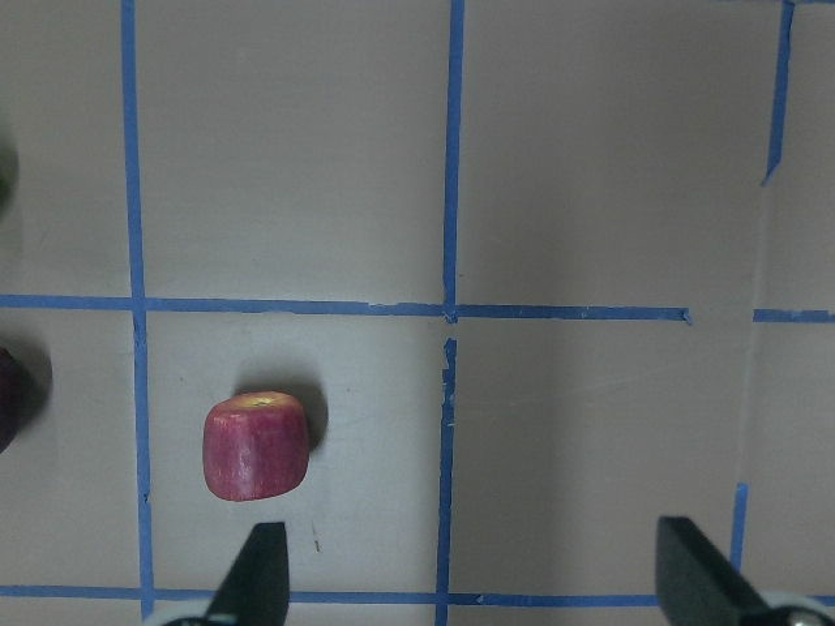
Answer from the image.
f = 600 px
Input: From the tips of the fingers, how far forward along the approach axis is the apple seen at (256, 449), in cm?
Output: 24.4cm
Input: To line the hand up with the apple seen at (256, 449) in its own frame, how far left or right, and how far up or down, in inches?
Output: left 5.0in, down 2.4in
